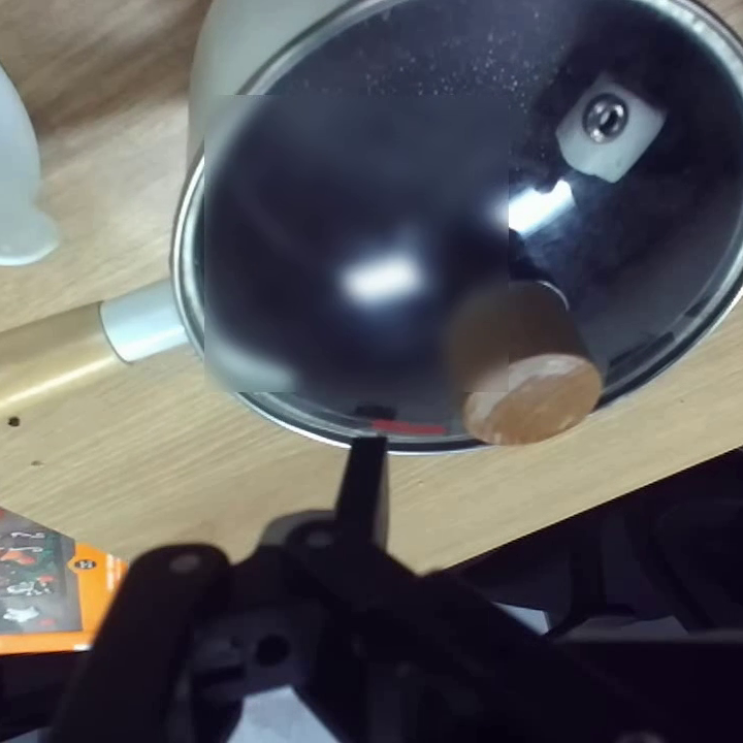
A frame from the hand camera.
A grasp on the knob at pixel (532, 399) requires a jaw opening of about 3.3 centimetres.
Out of the lid at pixel (675, 237) and the knob at pixel (532, 399), closest to the camera is the knob.
